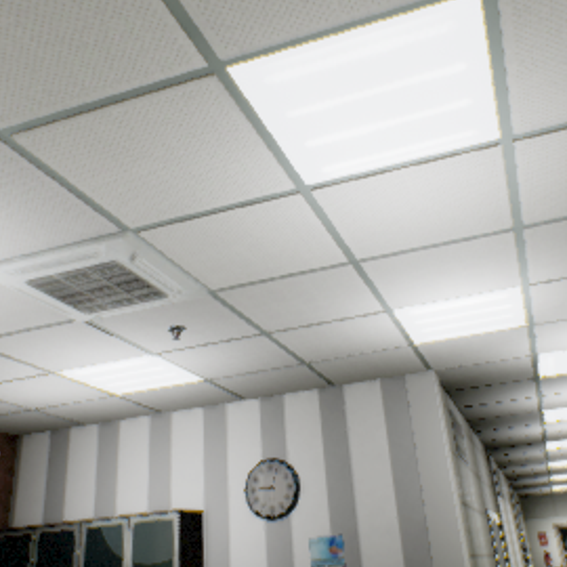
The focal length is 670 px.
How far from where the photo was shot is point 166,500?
7.39m

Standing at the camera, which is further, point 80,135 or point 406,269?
point 406,269

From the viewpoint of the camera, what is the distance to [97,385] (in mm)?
6474

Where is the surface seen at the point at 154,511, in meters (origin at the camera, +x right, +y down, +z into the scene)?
(-1.25, 2.19, 6.79)

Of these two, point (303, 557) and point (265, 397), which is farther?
point (265, 397)

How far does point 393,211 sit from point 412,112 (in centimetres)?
88

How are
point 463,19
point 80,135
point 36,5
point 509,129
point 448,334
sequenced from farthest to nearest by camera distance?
point 448,334 → point 509,129 → point 80,135 → point 463,19 → point 36,5

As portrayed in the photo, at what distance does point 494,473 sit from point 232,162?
1141cm

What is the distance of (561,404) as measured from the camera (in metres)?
8.86

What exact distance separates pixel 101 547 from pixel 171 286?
380cm

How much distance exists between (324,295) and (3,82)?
108 inches

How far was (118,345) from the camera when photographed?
5426 mm

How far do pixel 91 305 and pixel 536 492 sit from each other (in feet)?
65.8

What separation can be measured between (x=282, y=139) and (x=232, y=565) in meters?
5.26

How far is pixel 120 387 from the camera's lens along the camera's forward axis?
21.7ft

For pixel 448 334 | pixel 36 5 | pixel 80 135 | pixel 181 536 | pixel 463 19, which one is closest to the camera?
pixel 36 5

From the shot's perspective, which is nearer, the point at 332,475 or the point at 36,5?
the point at 36,5

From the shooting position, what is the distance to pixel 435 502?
642cm

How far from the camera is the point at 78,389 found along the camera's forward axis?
657 cm

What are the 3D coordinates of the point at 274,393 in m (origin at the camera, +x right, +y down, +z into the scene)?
(-0.10, 1.14, 7.26)

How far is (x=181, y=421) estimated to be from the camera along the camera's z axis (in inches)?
301

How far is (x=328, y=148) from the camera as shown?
3024mm

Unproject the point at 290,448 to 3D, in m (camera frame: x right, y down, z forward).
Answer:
(0.08, 1.67, 7.11)
